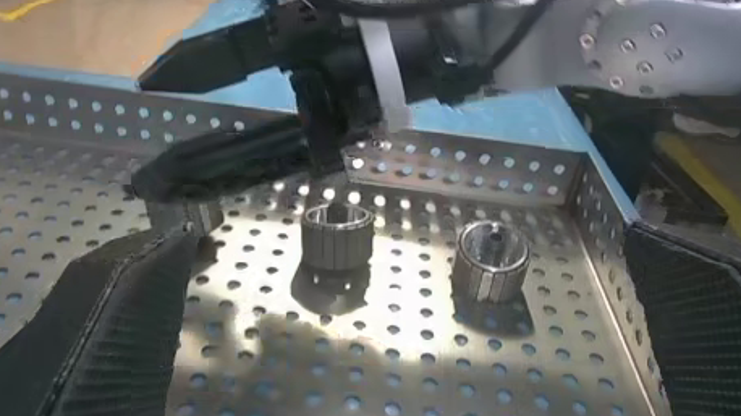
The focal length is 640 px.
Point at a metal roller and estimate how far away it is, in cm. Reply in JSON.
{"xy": [491, 264], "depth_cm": 30.3}
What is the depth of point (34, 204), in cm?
33.4
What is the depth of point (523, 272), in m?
0.290
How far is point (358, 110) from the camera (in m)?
0.258
